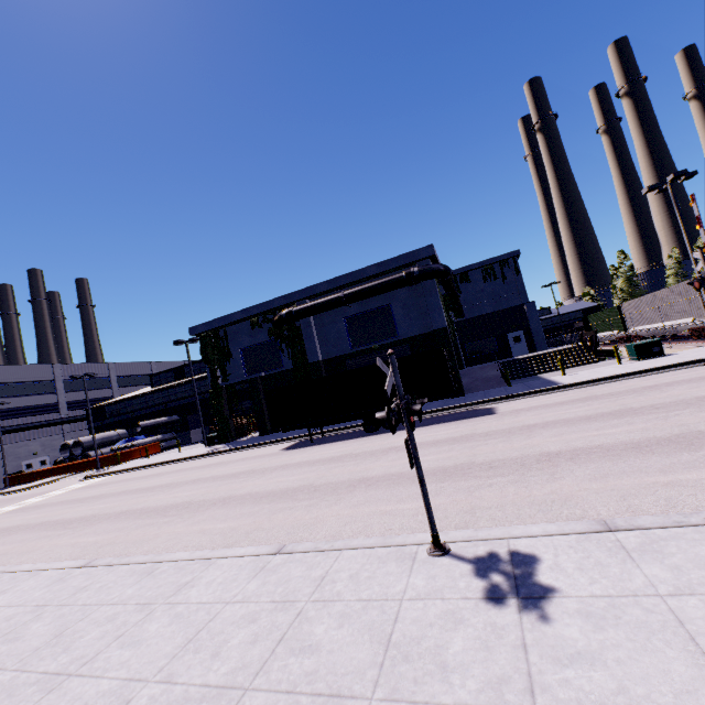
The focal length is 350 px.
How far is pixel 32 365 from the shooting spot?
1896 inches

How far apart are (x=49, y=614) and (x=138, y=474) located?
2242 centimetres

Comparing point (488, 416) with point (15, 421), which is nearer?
point (488, 416)

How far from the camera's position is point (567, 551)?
4.27 m

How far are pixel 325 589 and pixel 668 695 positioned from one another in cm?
346

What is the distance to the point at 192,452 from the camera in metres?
29.8

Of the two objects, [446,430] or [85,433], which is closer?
[446,430]

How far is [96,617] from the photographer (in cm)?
534

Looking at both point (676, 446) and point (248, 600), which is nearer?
point (248, 600)

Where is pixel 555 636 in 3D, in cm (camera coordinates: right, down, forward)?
(179, 250, 310)

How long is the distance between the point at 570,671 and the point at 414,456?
2.63m

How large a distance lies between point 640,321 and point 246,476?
112 ft

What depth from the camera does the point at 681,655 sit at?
2.67 m

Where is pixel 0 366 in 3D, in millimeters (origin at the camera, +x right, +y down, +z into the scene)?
(-44867, 1755, 44938)

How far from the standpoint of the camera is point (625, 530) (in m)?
4.41

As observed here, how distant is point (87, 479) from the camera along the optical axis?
29.6m

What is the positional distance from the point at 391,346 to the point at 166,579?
2160cm

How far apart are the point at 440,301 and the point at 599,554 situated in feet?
71.2

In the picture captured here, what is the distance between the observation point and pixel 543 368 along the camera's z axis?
2755 cm

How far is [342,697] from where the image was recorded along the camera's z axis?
2.99 meters

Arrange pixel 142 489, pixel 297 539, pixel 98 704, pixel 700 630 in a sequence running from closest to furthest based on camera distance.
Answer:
pixel 700 630
pixel 98 704
pixel 297 539
pixel 142 489

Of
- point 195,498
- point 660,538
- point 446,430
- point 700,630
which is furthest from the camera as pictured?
point 446,430

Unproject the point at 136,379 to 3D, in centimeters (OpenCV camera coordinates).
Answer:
(-3815, 476, 6212)
